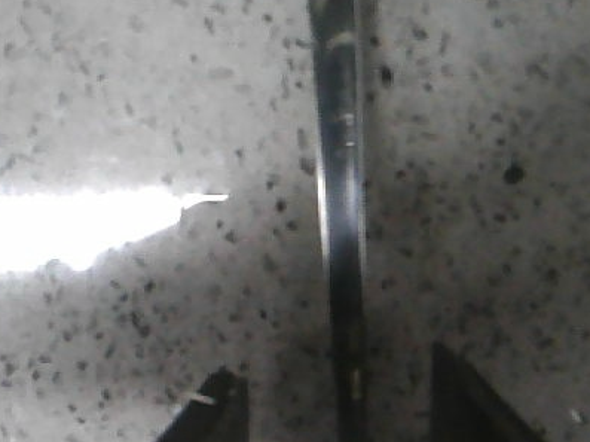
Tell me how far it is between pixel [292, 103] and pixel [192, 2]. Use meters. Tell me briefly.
approx 0.022 m

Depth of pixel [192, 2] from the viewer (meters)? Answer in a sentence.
The camera is 0.115 m from pixel [192, 2].

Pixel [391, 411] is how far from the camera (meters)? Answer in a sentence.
I'd say 0.130 m.

